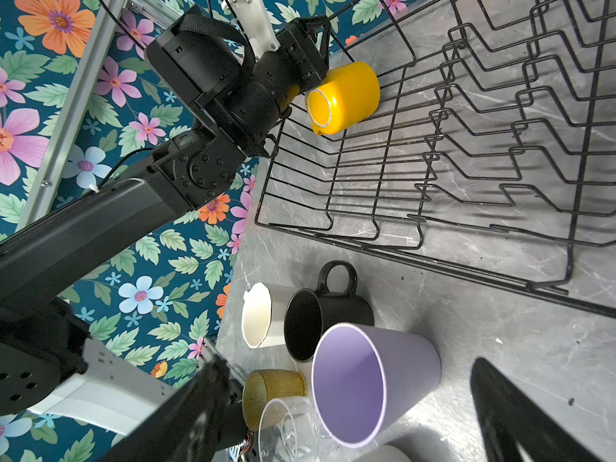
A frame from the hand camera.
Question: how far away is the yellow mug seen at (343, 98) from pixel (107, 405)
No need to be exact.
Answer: Looks like 468 mm.

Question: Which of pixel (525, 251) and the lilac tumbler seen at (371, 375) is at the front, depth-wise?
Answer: Pixel (525, 251).

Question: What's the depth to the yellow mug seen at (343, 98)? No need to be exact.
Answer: I'd estimate 360 mm.

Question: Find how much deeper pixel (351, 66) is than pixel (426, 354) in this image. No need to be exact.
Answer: Just about 120 mm.

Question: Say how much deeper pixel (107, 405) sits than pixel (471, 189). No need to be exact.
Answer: My estimate is 73 mm.

